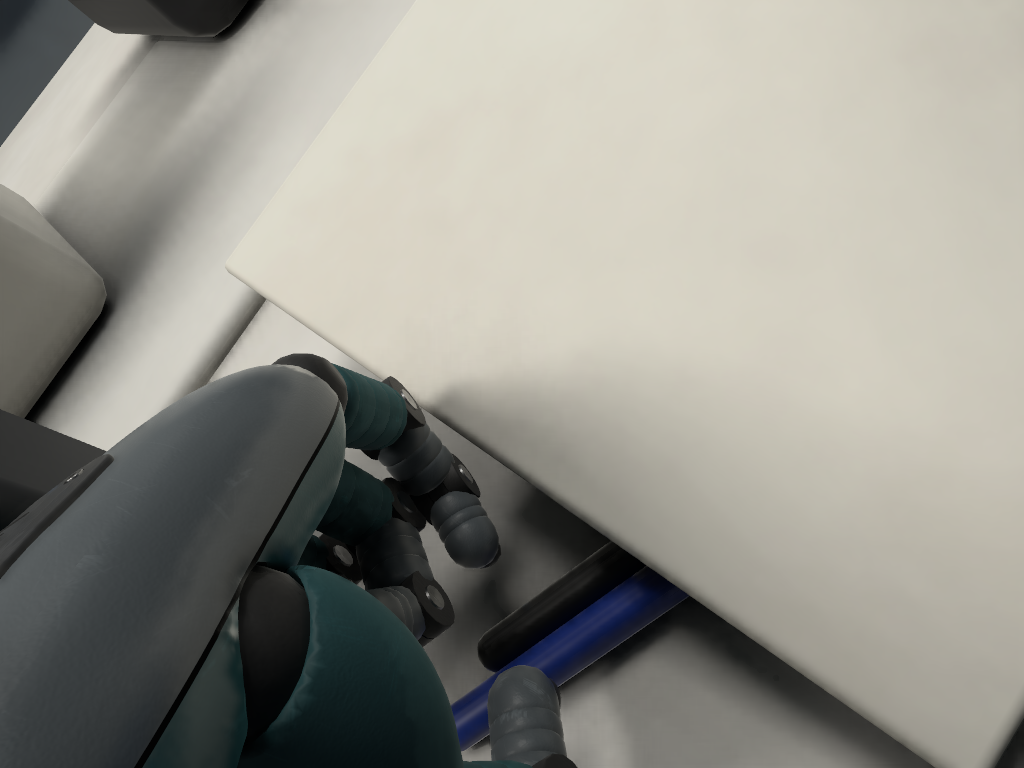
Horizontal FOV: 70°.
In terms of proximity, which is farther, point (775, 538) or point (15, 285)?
point (15, 285)

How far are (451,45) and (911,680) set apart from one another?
0.231 meters

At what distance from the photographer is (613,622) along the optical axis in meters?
0.174

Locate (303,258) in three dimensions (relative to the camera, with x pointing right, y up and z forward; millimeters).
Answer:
(-71, 42, 247)

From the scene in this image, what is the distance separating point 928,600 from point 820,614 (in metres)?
0.019

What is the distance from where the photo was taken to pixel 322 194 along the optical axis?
0.838 feet

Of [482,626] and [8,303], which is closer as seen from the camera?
[482,626]

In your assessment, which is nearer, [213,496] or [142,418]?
[213,496]

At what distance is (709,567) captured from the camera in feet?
0.508

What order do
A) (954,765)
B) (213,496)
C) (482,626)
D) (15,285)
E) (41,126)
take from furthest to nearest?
1. (41,126)
2. (15,285)
3. (482,626)
4. (954,765)
5. (213,496)

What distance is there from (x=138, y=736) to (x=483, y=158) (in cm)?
19.1

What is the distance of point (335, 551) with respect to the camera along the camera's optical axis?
7.10 inches

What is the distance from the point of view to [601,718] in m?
0.176

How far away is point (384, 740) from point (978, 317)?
13.9cm

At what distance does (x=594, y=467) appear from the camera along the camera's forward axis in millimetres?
174

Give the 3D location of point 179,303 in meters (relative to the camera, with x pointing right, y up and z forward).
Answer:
(-0.177, 0.043, 0.388)

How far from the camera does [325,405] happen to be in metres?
0.128

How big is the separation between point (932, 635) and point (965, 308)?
0.067m

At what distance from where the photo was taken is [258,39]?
20.09 inches

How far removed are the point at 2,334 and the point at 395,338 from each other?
305 mm

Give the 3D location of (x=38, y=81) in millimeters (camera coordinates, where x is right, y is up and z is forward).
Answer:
(-1446, 923, 2230)

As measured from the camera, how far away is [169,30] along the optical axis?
56.5cm

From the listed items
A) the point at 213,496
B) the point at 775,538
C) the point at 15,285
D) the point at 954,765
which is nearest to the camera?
the point at 213,496
